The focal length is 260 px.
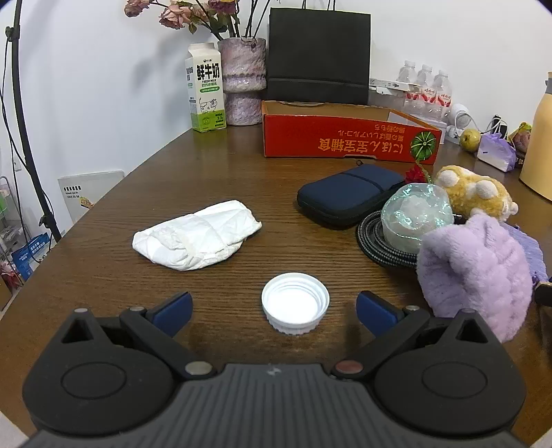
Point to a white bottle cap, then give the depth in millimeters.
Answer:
(295, 303), 153 millimeters

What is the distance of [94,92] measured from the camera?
0.667 meters

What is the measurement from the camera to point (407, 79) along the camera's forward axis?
0.597 m

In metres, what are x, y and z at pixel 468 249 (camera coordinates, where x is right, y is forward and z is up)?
(0.106, 0.112, -0.011)

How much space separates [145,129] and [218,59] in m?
0.394

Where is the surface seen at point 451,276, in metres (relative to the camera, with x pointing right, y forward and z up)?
(0.109, 0.131, -0.029)

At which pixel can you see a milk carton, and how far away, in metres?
[206,92], 0.549 metres

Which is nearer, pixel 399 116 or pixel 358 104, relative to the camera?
pixel 399 116

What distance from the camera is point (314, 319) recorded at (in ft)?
0.463

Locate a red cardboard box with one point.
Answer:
(348,135)

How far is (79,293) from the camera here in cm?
16.7

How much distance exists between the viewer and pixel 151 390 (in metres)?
0.046

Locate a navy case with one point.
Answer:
(348, 192)

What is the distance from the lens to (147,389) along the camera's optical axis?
0.046m

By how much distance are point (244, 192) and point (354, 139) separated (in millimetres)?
214

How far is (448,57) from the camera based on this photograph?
542 mm

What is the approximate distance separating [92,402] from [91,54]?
3.481 ft

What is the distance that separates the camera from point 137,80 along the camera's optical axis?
0.658 metres

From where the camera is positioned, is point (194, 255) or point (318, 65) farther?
point (318, 65)

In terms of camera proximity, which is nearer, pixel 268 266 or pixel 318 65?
pixel 268 266

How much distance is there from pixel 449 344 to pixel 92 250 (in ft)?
0.942

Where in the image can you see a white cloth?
(197, 239)

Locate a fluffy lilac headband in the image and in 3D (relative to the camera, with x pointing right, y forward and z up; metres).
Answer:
(473, 272), at (0.103, 0.104, -0.022)
